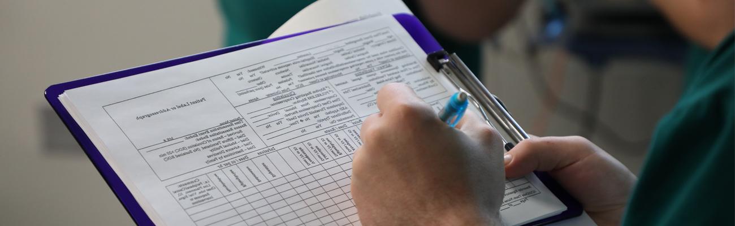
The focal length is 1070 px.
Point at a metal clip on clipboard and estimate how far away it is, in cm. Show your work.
Location: (478, 95)
Endpoints: (436, 51), (522, 139)
Apparent span = √((522 − 436)² + (139 − 51)²) = 123 px
Physical span ≈ 10.5 cm
Distance from the camera = focal length × physical span / apparent span = 1070 × 10.5 / 123 = 91.3 cm
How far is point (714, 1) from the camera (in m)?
0.787
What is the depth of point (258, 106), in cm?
85.0
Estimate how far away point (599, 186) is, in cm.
88.2
